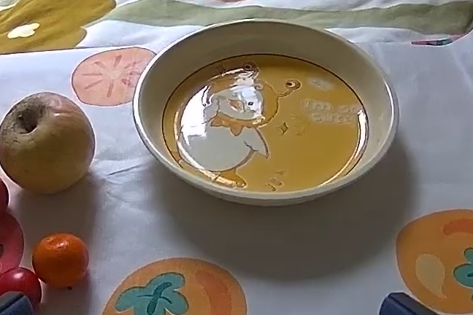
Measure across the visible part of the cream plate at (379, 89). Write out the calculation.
Real span ≈ 19.7 cm
Edge pixels: (133, 103), (397, 122)
Apparent span = √((397 - 133)² + (122 - 103)²) = 265 px
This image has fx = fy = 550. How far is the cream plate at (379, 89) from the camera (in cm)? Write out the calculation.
Distance from the camera = focal length · real span / apparent span = 550 · 19.7 / 265 = 40.9 cm
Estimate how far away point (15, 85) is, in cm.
48.4
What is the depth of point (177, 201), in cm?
38.6
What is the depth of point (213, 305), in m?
0.333
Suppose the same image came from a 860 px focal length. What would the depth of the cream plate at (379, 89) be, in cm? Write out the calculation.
Distance from the camera = focal length · real span / apparent span = 860 · 19.7 / 265 = 63.9 cm
